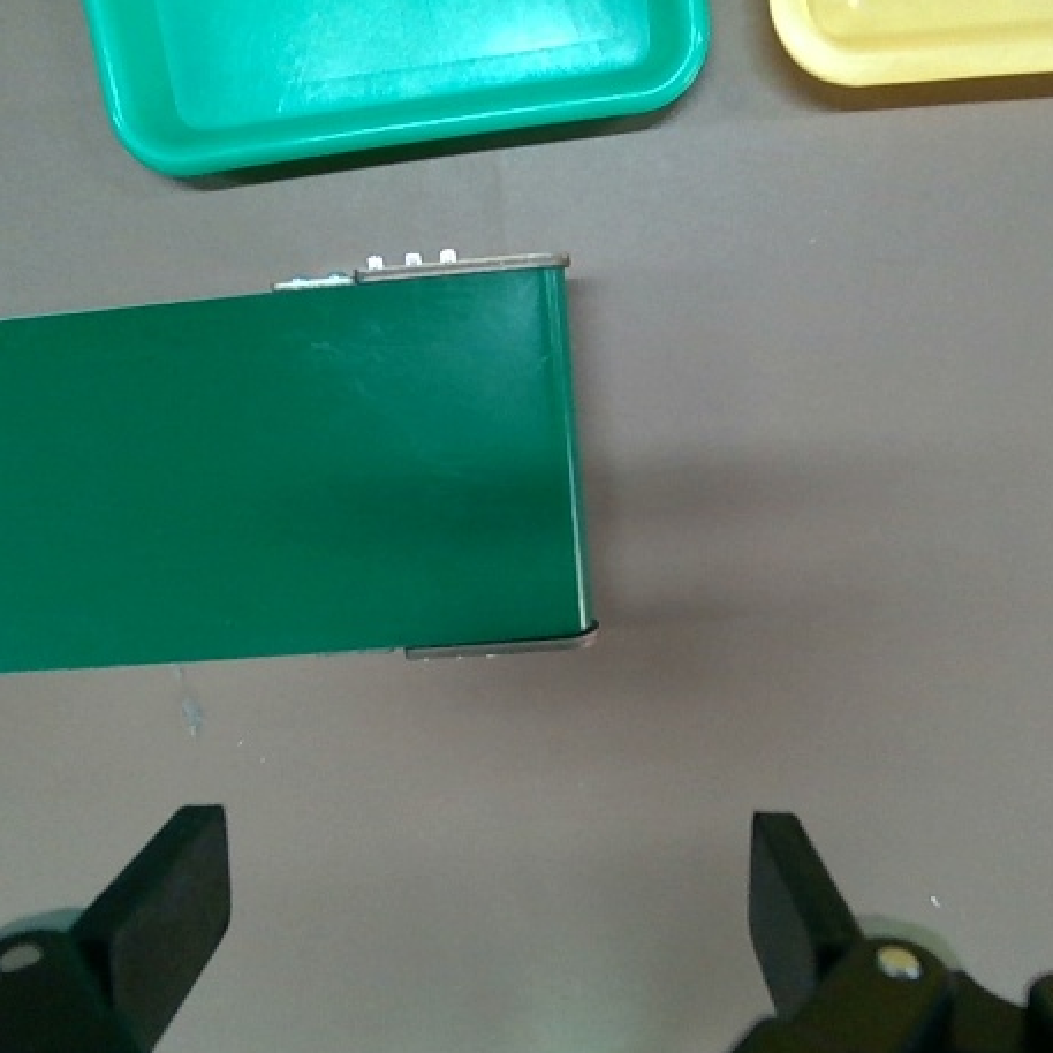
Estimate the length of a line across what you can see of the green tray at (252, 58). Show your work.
Real size ≈ 25.0 cm
Opposite edges: (97, 64), (699, 64)
Size in pixels = 699 - 97 = 602 px
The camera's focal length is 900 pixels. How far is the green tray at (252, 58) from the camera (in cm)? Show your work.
Depth = focal length * real size / size in pixels = 900 * 25.0 / 602 = 37.4 cm
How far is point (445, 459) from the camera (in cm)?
35.8
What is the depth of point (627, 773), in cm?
46.6
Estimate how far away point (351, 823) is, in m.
0.479
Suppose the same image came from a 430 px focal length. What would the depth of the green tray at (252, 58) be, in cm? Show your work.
Depth = focal length * real size / size in pixels = 430 * 25.0 / 602 = 17.9 cm
